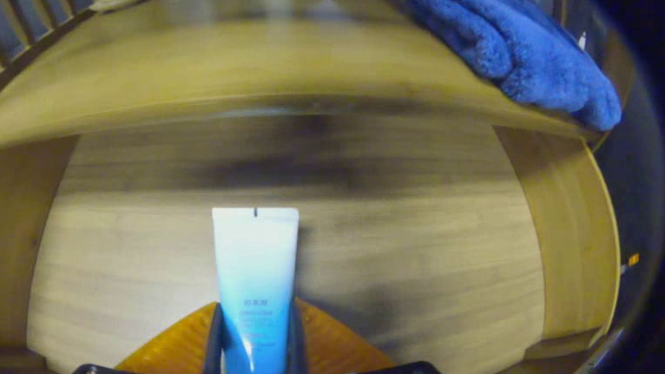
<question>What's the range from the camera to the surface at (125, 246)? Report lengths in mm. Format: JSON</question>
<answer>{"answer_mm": 167}</answer>
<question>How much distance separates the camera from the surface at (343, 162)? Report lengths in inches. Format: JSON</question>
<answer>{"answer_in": 9.6}</answer>
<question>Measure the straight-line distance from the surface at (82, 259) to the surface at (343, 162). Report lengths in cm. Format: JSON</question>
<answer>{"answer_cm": 23.9}</answer>
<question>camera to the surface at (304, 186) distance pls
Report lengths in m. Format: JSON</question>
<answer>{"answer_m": 0.224}</answer>
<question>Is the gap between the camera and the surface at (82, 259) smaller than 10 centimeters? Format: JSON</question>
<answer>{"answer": false}</answer>
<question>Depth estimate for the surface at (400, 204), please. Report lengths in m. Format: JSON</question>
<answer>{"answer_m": 0.231}</answer>
